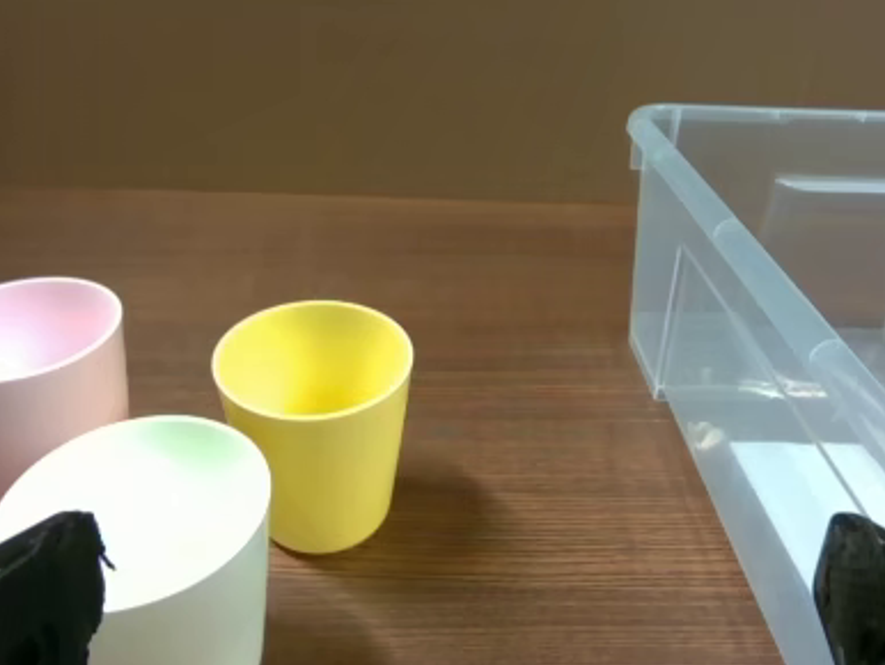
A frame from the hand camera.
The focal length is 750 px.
Question: A card covers exactly one half of the image, left or right. Which half must it be if the pink cup at (x=12, y=354) is hidden?
Answer: left

Question: If the yellow cup at (x=312, y=361) were nudged slightly to the right in the image, would the gap between it and the pink cup at (x=12, y=354) in the photo shrink?
Answer: no

